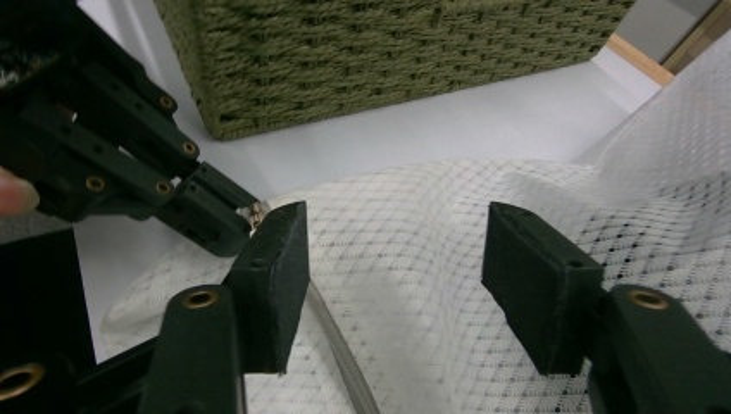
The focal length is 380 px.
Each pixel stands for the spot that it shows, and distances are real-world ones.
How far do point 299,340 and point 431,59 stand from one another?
20.2cm

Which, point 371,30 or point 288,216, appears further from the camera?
point 371,30

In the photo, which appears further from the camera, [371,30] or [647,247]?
[371,30]

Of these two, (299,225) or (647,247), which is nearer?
(299,225)

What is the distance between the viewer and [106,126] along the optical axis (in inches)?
5.81

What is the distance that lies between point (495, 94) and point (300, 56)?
0.178m

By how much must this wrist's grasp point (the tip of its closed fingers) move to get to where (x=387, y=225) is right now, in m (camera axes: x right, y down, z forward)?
(0.001, 0.002, 0.055)

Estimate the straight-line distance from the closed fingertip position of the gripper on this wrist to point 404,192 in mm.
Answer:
68

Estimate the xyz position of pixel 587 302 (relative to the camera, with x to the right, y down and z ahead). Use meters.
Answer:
(0.043, 0.019, 0.072)

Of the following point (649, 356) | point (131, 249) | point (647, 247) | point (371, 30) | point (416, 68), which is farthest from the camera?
point (416, 68)

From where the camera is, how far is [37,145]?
0.111 metres

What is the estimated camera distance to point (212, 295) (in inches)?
2.68

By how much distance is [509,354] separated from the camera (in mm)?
157

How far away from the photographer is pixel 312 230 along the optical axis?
168 mm

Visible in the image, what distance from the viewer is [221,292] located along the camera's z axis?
69 mm

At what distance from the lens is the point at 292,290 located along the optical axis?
8.3cm

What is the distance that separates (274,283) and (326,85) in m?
0.185

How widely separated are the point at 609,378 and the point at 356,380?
0.351ft

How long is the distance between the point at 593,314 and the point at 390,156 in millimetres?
187

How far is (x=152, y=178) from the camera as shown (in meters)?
0.136

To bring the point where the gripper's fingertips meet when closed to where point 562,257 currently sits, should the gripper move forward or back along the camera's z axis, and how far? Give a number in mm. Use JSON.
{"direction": "back", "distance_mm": 38}

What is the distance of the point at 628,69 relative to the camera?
1.241ft

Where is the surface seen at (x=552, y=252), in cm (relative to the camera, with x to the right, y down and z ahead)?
(3.8, 0.9, 7.6)

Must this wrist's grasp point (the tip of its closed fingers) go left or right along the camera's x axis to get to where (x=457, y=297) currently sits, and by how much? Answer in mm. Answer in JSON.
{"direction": "right", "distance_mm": 34}

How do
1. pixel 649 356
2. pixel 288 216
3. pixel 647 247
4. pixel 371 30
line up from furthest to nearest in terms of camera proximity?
pixel 371 30 → pixel 647 247 → pixel 288 216 → pixel 649 356

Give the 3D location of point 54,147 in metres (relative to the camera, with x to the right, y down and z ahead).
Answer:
(-0.096, -0.018, 0.115)

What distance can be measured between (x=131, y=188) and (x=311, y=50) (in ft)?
0.407
